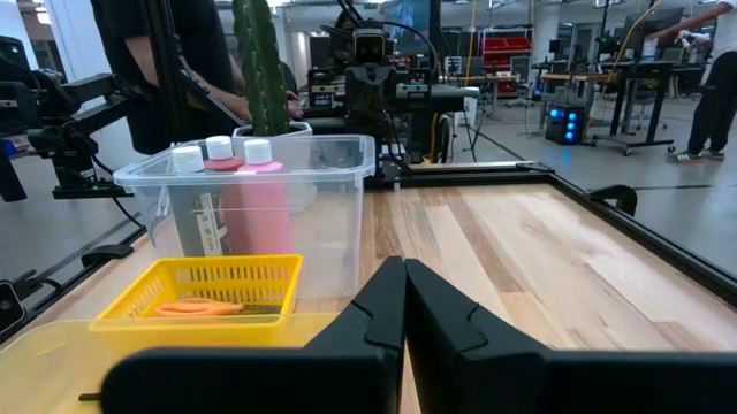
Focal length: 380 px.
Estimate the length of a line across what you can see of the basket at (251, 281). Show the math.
Physical size: about 15.5 cm
Edges: (112, 303), (293, 300)
Apparent size = sqrt((293 - 112)^2 + (303 - 300)^2) = 181 px
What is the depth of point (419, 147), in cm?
174.7
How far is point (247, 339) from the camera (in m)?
0.283
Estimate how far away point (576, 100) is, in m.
4.289
